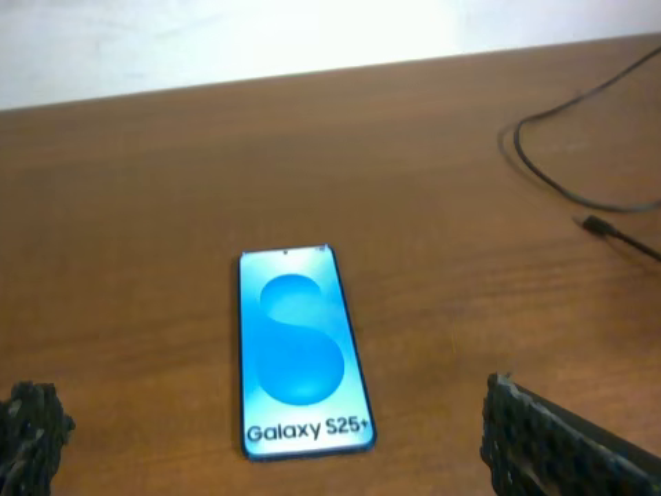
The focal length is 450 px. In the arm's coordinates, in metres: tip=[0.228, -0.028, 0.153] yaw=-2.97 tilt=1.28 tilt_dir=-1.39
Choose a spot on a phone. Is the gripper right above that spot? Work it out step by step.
Phone: at (307, 414)
Where the gripper would land: below the picture
Error right in the picture ≈ 0.013 m
Error up in the picture ≈ 0.077 m
Picture right, in the arm's axes = (cos(yaw), sin(yaw)) = (cos(-2.97), sin(-2.97)) = (-0.985, -0.171)
Picture up, in the arm's axes = (-sin(yaw), cos(yaw)) = (0.171, -0.985)
Move = error right × picture right + error up × picture up = 0.013 × (-0.985, -0.171) + 0.077 × (0.171, -0.985) = (0.000, -0.078) m
New position = tip + move = (0.228, -0.028) + (0.000, -0.078) = (0.228, -0.106) m
Length of the move = √(0.000² + (-0.078)²) = 0.078 m
Lined up (within 0.02 m)? 0.078 ≥ 0.02, so no
